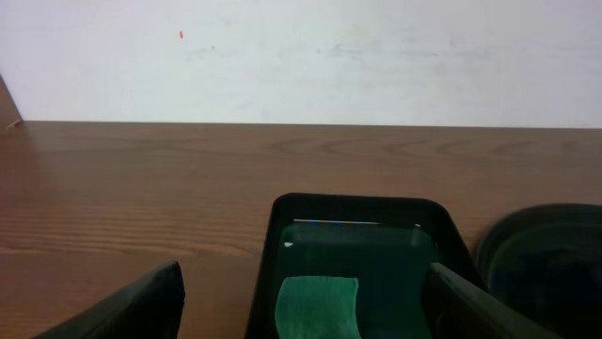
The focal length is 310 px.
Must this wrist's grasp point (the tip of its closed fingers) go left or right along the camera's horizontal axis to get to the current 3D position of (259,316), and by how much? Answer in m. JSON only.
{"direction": "left", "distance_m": 0.033}

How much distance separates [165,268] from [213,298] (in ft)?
0.709

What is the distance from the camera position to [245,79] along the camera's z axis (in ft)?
1.863

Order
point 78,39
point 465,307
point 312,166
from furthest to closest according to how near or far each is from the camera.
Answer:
point 78,39 → point 312,166 → point 465,307

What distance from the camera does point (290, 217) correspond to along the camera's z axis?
0.354 metres

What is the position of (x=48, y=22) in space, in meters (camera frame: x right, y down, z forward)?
(-0.442, -0.256, 0.524)

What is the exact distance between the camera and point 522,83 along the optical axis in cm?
56.8

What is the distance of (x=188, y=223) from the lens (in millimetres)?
362

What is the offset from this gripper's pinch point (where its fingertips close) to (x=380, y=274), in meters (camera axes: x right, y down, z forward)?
(0.076, 0.068, 0.202)

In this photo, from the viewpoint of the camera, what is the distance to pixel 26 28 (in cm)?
53.0

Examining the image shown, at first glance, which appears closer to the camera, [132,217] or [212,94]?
[132,217]

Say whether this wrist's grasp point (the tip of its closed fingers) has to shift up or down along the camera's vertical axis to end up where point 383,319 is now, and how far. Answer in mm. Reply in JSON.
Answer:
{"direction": "down", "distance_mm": 93}

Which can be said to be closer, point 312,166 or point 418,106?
point 312,166

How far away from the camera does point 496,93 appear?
0.579m

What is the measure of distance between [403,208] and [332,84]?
311mm

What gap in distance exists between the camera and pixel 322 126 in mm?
608

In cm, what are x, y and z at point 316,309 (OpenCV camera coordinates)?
(1.0, 10.6, 23.3)

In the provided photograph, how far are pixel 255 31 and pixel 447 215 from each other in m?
0.424

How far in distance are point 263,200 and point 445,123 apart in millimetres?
417

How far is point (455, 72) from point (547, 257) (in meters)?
0.365

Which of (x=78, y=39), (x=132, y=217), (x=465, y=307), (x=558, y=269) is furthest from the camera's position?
(x=78, y=39)

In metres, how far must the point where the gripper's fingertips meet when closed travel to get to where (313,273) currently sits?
0.213

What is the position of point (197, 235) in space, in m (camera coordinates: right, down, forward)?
(-0.120, 0.074, 0.345)

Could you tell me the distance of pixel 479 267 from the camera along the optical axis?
294 mm

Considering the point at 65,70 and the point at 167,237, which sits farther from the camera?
the point at 65,70

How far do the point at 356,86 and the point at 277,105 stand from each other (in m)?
0.155

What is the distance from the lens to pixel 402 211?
343 millimetres
